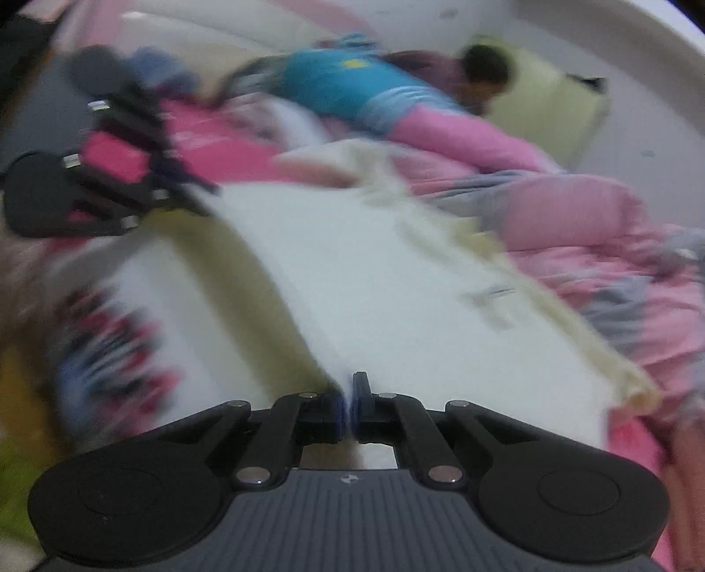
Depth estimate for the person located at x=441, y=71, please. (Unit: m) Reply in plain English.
The camera sees the person located at x=441, y=71 at a depth of 0.913 m.
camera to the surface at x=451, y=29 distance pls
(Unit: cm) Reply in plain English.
The z-distance from the camera to the surface at x=451, y=29 is 153.8 cm.
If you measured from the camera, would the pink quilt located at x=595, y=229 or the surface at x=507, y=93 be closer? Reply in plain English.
Looking at the pink quilt located at x=595, y=229 and the surface at x=507, y=93, what sits nearer the lens is the pink quilt located at x=595, y=229.
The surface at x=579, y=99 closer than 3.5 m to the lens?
yes
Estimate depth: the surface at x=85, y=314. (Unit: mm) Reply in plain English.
From the lens, the surface at x=85, y=314 is about 148 mm away.
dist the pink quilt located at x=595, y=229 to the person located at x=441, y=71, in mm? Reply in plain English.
The distance separating the pink quilt located at x=595, y=229 and the person located at x=441, y=71 is roughly 793 mm.
